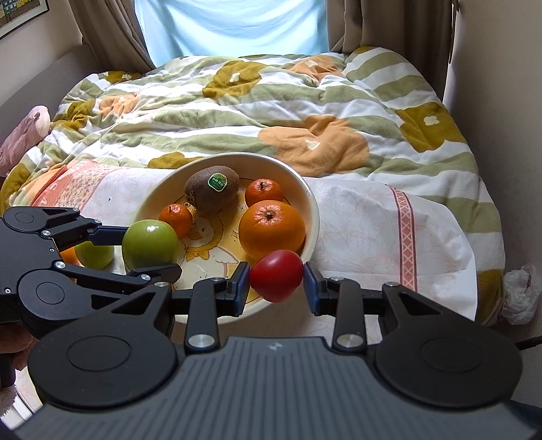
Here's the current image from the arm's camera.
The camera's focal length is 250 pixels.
Of the red tomato at 277,274 and the kiwi at 211,188, which is physically wider? The kiwi
To reach the kiwi at 211,188, which is stationary, would the red tomato at 277,274 move closer to the camera or farther from the camera? Farther
From the camera's view, to reach the green apple at 149,242, which way must the red tomato at 277,274 travel horizontally? Left
From the camera's view, to reach the cream ceramic bowl at 251,165, which way must the green apple at 149,242 travel horizontally? Right
Vertical direction only, in the image: which way is the red tomato at 277,274 from the cream ceramic bowl at 251,165, up or down? Down
Which way in the image, up or down, should the robot move the kiwi at 211,188 to put it at the red tomato at 277,274? Down
If the red tomato at 277,274 is the reference, is the cream ceramic bowl at 251,165 closer to the camera or farther away? Farther
To reach the cream ceramic bowl at 251,165, which vertical direction in the picture must the green apple at 149,242 travel? Up
